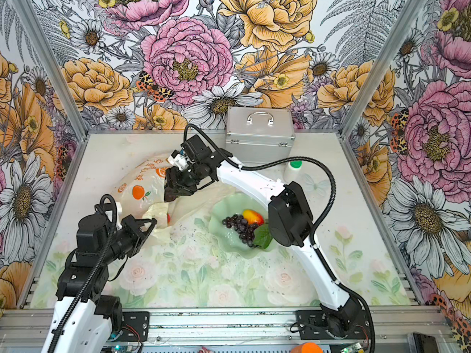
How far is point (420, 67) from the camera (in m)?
0.86
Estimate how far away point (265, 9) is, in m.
0.89
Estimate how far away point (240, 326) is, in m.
0.77
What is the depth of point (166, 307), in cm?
78.9
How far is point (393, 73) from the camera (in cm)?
97.8
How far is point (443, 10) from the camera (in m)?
0.78
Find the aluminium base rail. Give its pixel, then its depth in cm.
(176, 336), 74.2 cm
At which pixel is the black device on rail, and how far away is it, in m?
(421, 346), 0.705 m
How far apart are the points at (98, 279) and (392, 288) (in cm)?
83.0
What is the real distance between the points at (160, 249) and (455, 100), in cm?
94.6
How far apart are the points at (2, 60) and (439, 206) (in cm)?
131.6
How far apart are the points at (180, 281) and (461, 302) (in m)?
0.76
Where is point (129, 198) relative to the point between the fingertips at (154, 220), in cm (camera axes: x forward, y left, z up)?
5.7, 8.5, 5.2
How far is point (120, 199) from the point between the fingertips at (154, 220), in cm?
13.6
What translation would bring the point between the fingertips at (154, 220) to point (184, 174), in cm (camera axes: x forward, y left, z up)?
7.4, -7.8, 12.3
